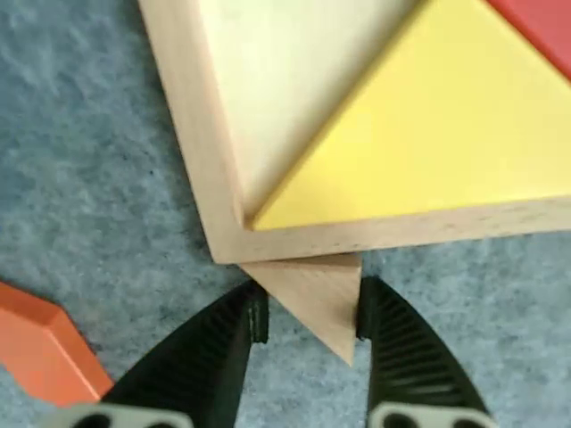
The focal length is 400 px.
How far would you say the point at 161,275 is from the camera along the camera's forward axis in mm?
119

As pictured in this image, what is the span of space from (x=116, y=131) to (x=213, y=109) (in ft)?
0.096

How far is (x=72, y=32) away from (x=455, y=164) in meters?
0.091

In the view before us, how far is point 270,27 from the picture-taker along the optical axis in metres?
0.086

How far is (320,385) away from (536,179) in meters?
0.091

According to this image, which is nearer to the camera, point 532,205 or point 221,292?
point 532,205

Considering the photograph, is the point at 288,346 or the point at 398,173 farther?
the point at 288,346

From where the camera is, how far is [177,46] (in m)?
0.084

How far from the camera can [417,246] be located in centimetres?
10.9

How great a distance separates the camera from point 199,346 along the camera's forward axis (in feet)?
0.301

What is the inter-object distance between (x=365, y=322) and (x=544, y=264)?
5.1cm

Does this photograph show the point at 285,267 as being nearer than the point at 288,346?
Yes

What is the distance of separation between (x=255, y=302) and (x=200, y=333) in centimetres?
1.8

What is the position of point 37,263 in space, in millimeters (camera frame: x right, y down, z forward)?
(-77, 15, 121)

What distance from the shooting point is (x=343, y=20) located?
3.27 inches

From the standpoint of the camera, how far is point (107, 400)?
7.6 centimetres

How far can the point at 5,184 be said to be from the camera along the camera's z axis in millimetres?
110

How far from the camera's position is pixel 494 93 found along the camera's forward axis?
82 millimetres

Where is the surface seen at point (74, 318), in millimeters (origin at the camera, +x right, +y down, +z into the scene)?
(-71, 33, 129)

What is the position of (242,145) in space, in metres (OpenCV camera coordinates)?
(-0.013, -0.017, 0.097)

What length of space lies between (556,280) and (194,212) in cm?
10.1
